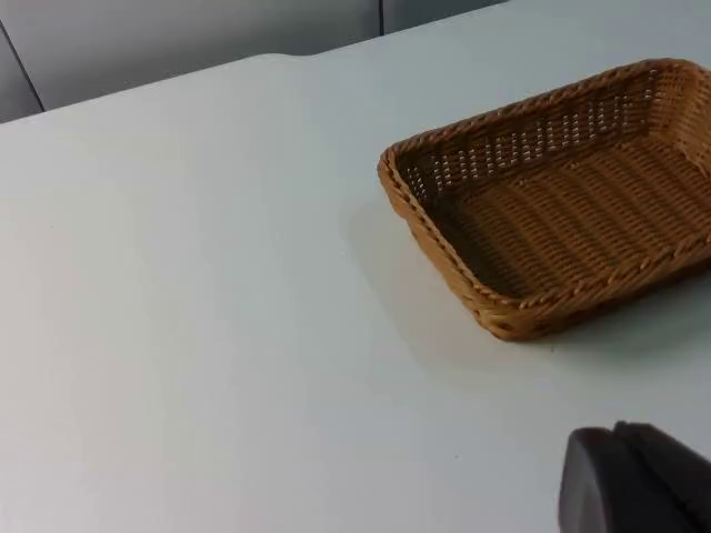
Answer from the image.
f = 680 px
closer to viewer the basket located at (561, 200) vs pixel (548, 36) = The basket located at (561, 200).
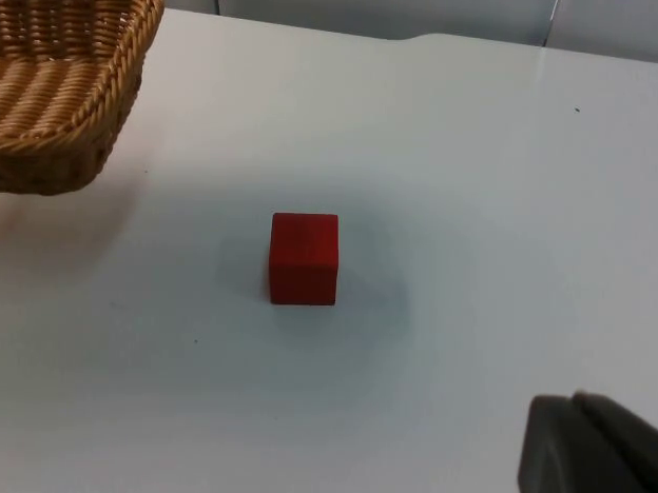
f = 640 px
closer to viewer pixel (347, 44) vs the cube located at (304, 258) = The cube located at (304, 258).
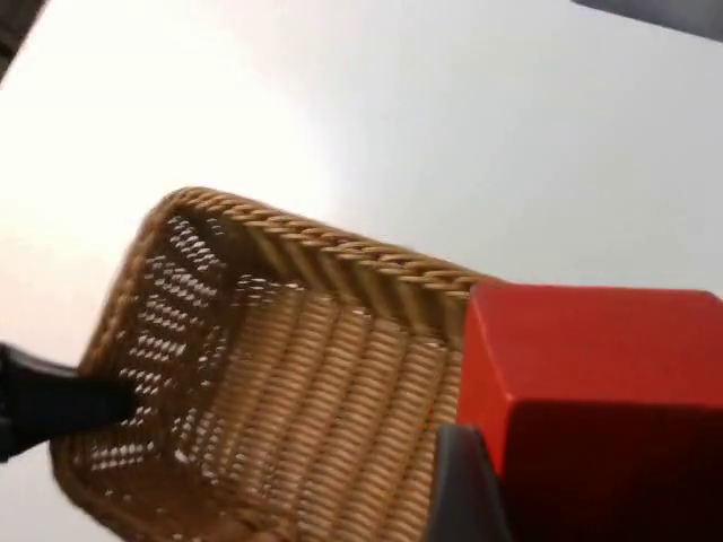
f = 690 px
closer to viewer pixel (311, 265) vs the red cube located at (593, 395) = The red cube located at (593, 395).
